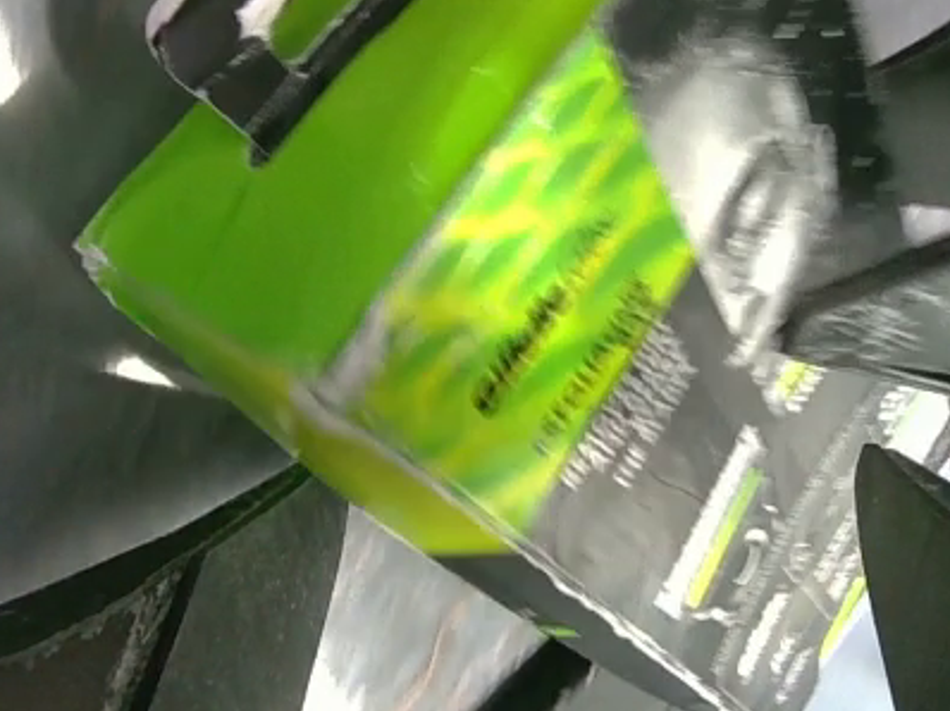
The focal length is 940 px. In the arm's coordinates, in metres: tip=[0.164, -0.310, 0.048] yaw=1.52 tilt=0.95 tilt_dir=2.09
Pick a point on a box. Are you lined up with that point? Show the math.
Box: at (495, 196)
Spot straight below the gripper: (597, 473)
Error right in the image ~ -0.031 m
Error up in the image ~ 0.053 m
Image right, in the arm's axes = (cos(yaw), sin(yaw)) = (cos(1.52), sin(1.52)) = (0.051, 0.999)
Image up, in the arm's axes = (-sin(yaw), cos(yaw)) = (-0.999, 0.051)
Move = error right * image right + error up * image up = -0.031 * (0.051, 0.999) + 0.053 * (-0.999, 0.051) = (-0.055, -0.028) m
Target = tip + move = (0.164, -0.310) + (-0.055, -0.028) = (0.109, -0.338) m
Distance to move = sqrt((-0.055)**2 + (-0.028)**2) = 0.062 m
Lined up (within 0.02 m)? 0.062 >= 0.02, so no
